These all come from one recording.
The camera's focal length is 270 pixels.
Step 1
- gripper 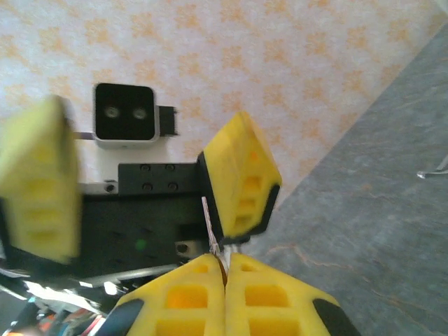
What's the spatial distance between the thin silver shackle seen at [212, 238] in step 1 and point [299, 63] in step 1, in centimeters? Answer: Just about 54.6 centimetres.
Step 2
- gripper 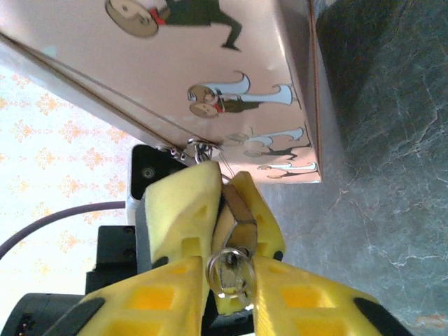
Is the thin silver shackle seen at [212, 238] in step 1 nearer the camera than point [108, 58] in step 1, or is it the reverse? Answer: That would be the thin silver shackle seen at [212, 238] in step 1.
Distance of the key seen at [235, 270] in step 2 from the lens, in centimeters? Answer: Somewhere near 9.9 centimetres.
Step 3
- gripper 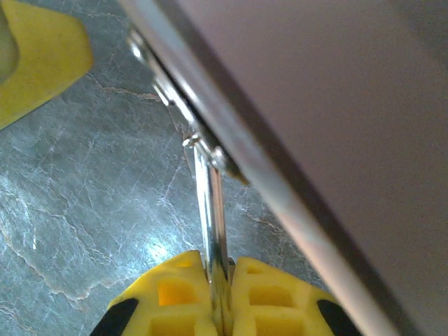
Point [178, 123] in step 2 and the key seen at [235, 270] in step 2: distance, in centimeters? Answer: Close to 6.6 centimetres.
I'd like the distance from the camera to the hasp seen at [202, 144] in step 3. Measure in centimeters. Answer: Depth: 5.9 centimetres.
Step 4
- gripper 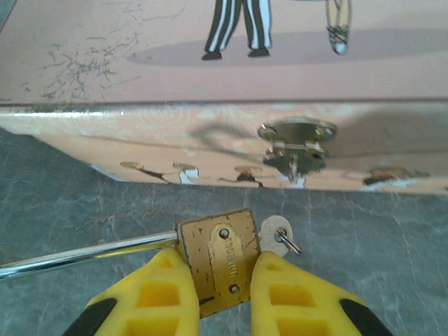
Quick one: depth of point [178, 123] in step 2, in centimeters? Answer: The depth is 12.2 centimetres.
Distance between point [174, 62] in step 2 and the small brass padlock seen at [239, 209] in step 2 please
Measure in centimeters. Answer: It's about 5.2 centimetres.
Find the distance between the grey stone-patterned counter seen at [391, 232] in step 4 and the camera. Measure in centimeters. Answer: Approximately 13.5 centimetres.
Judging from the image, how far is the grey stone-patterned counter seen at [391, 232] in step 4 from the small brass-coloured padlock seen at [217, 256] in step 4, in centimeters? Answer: roughly 9.8 centimetres
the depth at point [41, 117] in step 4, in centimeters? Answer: It's 9.3 centimetres away.
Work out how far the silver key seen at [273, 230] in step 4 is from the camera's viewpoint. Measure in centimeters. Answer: 10.7 centimetres from the camera.
